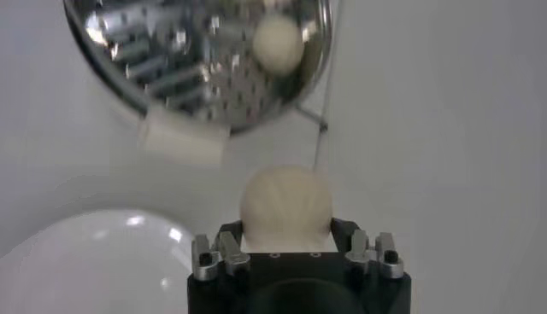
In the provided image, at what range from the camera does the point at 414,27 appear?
48.6 centimetres

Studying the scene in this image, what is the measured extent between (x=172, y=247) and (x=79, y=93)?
0.269 meters

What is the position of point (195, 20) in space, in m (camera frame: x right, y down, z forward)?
(-0.102, -0.179, 0.354)

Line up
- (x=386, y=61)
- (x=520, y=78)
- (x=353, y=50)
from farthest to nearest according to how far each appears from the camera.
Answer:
(x=353, y=50) → (x=386, y=61) → (x=520, y=78)

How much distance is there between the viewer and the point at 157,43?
33.0 centimetres

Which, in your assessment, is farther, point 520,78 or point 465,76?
point 465,76

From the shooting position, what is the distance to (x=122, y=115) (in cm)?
43.6

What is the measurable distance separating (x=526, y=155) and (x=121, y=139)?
1.745ft

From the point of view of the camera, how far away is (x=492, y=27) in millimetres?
375

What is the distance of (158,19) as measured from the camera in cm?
33.1

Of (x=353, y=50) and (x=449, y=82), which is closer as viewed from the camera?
(x=449, y=82)

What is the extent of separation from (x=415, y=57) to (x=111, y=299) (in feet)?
2.003

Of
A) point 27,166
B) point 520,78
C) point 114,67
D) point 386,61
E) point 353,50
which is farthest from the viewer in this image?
point 353,50

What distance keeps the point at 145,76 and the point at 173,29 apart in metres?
0.070

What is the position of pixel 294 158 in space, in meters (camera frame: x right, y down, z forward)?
(0.038, -0.008, 0.579)

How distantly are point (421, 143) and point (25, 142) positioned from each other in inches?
22.01

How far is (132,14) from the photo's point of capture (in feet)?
1.039

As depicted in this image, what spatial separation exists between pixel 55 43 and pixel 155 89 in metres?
0.211

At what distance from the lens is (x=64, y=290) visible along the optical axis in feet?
1.255

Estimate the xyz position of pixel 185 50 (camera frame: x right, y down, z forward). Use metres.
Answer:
(-0.112, -0.138, 0.347)

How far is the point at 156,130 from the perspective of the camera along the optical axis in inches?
10.84

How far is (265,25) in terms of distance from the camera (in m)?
0.372

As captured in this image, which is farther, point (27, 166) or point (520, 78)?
point (27, 166)
